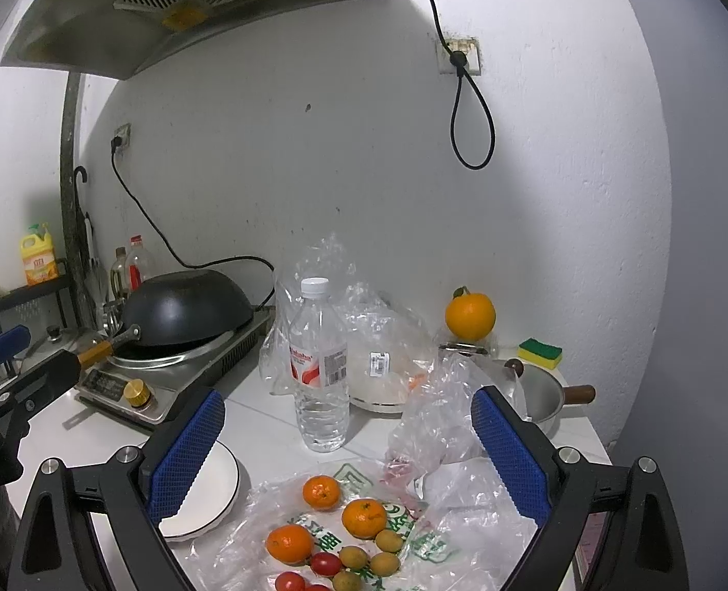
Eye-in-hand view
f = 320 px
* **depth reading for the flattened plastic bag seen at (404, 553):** 9 inches
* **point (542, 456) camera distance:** 3 inches
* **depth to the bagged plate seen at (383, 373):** 18 inches
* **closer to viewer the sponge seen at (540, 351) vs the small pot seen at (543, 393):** the small pot
